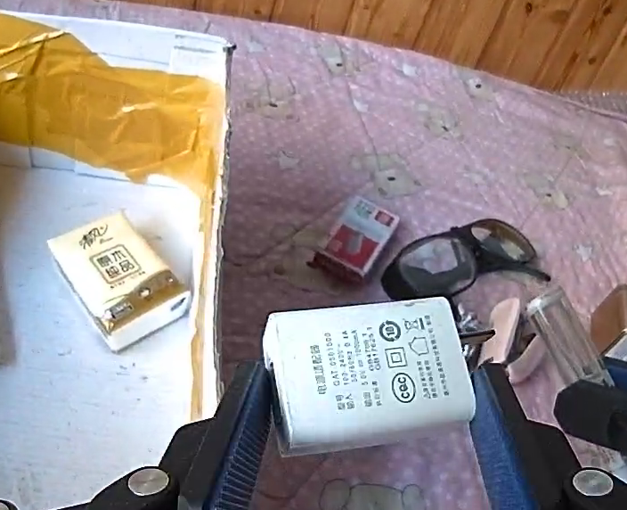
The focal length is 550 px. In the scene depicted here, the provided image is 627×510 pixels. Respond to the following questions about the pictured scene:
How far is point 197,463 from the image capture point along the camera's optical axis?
8.6cm

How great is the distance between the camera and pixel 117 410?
26.3 centimetres

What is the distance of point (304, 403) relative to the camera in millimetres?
107

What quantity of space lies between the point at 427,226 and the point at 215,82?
0.20 m

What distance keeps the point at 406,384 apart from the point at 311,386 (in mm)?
20

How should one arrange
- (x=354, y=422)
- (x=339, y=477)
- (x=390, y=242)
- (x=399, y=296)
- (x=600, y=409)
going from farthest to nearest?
(x=390, y=242)
(x=399, y=296)
(x=339, y=477)
(x=600, y=409)
(x=354, y=422)

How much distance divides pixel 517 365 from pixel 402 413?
0.24 metres

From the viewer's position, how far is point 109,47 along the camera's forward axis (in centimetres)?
29.6

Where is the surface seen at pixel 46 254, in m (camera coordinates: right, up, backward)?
(-0.165, -0.001, -0.312)

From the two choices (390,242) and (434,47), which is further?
(434,47)

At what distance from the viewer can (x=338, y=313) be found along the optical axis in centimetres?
11.7

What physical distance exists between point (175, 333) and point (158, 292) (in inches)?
1.11

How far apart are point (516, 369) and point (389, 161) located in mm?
224

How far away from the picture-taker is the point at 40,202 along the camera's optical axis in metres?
0.34

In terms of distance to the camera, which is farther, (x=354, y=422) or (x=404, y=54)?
(x=404, y=54)

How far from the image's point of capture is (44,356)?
269 millimetres

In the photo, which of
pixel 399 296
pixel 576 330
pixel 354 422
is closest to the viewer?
pixel 354 422

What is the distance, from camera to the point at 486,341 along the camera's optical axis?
337 mm

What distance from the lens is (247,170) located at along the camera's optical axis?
1.356 ft

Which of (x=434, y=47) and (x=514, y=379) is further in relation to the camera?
(x=434, y=47)

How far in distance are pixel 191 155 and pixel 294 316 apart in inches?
10.42

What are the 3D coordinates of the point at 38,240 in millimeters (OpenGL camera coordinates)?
(-174, 8, -317)

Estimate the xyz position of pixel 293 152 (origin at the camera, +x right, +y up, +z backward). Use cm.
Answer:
(-1.7, 8.4, -44.6)
